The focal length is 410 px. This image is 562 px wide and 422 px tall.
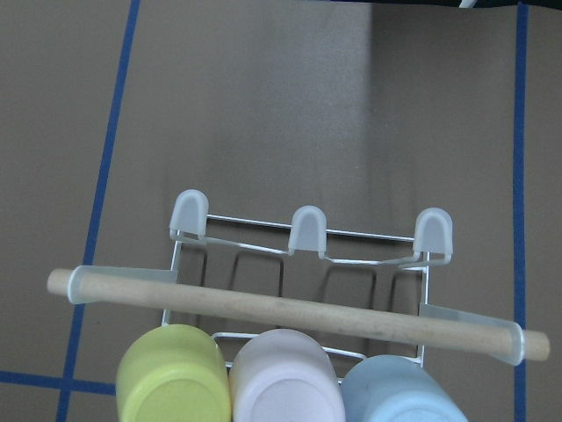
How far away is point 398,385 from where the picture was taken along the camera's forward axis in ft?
0.721

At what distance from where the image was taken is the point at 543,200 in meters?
0.374

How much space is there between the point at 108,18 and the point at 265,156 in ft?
0.760

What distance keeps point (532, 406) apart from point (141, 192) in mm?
400

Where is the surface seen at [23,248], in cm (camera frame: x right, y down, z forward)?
(-25.2, 3.8, 39.4)

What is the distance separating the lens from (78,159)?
40.8 cm

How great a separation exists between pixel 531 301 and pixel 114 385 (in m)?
0.381

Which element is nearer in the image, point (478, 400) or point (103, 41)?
point (478, 400)

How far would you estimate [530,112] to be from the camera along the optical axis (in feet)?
1.279

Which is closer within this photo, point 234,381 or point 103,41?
point 234,381

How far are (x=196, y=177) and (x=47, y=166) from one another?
15.2 centimetres

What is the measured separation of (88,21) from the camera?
43.5 centimetres

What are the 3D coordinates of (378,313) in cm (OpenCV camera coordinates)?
(4.8, 5.1, 20.0)

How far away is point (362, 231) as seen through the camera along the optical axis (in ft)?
1.242

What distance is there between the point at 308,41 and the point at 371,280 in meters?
0.247

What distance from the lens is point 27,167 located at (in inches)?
16.11

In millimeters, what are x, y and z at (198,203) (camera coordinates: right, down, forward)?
(-47, -3, 228)

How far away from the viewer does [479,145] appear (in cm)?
38.7

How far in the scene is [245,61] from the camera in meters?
0.417

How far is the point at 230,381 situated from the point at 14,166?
0.327m

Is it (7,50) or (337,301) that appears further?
(7,50)

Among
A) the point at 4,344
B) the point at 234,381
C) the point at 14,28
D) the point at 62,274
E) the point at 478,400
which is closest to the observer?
the point at 62,274

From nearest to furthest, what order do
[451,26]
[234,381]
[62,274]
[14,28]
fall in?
[62,274], [234,381], [451,26], [14,28]
